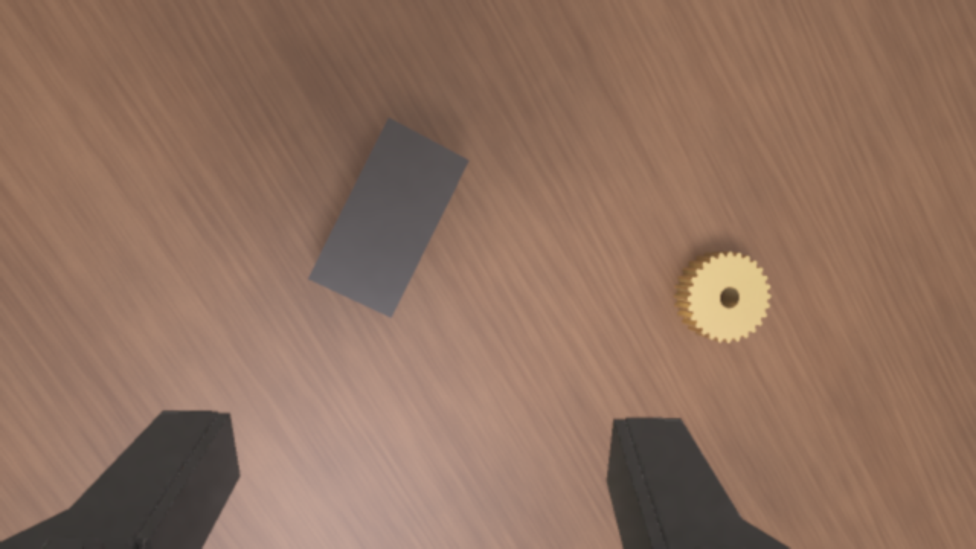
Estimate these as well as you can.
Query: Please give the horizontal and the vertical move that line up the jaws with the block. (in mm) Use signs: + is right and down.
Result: -20, -8
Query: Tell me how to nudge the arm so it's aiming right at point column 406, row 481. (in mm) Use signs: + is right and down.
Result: -18, +86
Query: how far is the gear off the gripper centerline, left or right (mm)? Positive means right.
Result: +102
